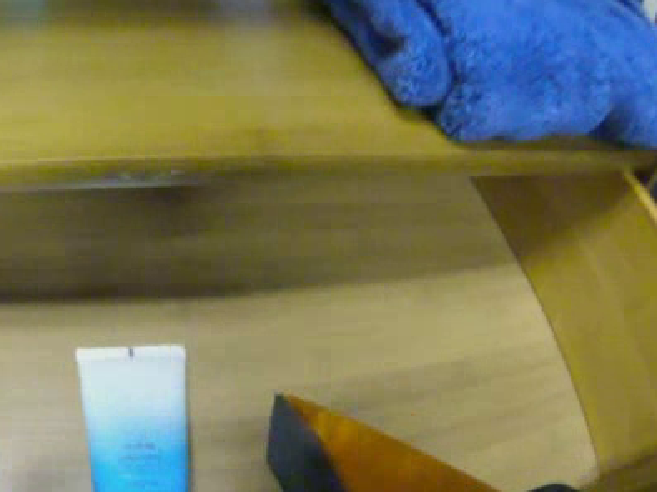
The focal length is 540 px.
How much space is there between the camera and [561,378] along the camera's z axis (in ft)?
0.955

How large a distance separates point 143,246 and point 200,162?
0.120 m

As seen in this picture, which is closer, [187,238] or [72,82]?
[72,82]

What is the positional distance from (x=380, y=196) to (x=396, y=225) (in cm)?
2.5

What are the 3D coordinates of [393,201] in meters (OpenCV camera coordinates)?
(0.042, -0.031, 0.343)

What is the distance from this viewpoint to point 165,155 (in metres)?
0.162

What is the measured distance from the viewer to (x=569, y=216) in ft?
0.973

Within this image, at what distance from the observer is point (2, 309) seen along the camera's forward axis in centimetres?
21.8

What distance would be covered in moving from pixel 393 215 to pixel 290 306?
10.3 centimetres

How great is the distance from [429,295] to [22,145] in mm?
227

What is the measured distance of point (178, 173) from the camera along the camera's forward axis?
0.165 meters

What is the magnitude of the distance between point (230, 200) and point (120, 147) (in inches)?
5.86

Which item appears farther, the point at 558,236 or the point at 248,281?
the point at 558,236

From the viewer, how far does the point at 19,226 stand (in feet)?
0.821

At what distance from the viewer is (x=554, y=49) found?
18.0 cm

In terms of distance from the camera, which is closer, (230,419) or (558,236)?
(230,419)

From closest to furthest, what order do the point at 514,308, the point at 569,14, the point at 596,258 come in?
the point at 569,14 < the point at 596,258 < the point at 514,308

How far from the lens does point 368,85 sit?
21.8 centimetres

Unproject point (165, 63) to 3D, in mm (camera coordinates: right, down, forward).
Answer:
(-60, -82, 194)

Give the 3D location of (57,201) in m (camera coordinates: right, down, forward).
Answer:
(-0.146, -0.027, 0.268)

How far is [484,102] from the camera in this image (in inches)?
7.28

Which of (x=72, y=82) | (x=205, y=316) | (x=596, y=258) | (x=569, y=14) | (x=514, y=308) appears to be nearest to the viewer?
(x=72, y=82)

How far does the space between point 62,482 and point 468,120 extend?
8.71 inches
